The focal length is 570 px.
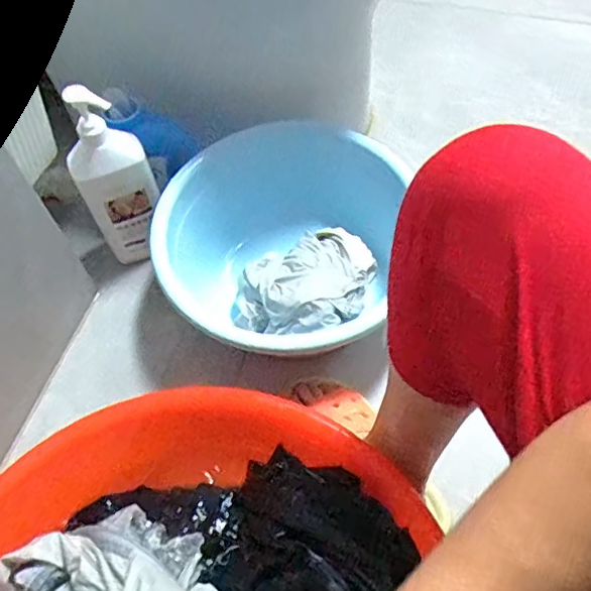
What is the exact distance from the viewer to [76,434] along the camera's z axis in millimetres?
601

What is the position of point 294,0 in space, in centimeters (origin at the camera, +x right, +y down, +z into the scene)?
(-0.1, -37.9, 73.1)

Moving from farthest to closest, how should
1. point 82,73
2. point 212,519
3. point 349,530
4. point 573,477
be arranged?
point 82,73
point 212,519
point 349,530
point 573,477

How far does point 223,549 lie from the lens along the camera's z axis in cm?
59.4

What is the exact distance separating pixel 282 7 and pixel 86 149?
31.2cm

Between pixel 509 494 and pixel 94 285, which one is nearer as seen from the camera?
pixel 509 494

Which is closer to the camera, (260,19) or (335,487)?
(335,487)

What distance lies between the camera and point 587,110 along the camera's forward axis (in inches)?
40.23

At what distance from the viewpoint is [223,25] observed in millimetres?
741

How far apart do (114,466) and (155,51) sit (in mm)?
519

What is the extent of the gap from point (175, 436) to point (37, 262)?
29.5 cm

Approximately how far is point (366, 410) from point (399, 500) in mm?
171

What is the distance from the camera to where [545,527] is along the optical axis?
0.279 meters

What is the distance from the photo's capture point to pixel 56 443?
597 millimetres

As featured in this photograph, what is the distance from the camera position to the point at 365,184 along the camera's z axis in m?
0.829

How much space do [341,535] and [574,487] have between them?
0.936ft

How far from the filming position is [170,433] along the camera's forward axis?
2.043ft

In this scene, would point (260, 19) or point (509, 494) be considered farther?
point (260, 19)

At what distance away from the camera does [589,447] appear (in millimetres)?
277

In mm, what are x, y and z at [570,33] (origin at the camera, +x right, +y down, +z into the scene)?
(575, -547, 1191)

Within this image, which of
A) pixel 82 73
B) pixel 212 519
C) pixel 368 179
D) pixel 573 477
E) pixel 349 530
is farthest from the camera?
pixel 368 179

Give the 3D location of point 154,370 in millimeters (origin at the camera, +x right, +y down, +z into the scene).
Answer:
(-207, 110, 836)

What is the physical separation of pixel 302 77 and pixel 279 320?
409 mm
